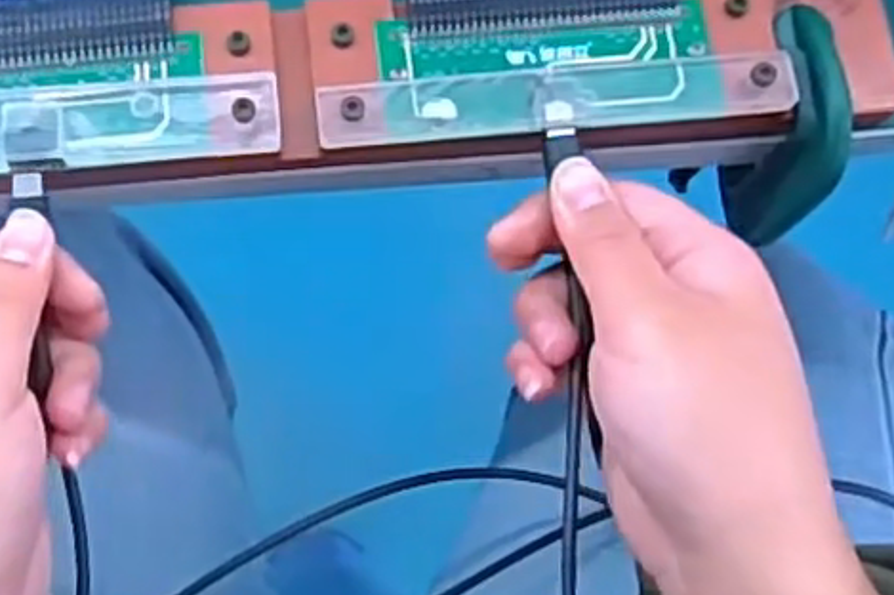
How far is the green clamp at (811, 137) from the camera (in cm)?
38.0
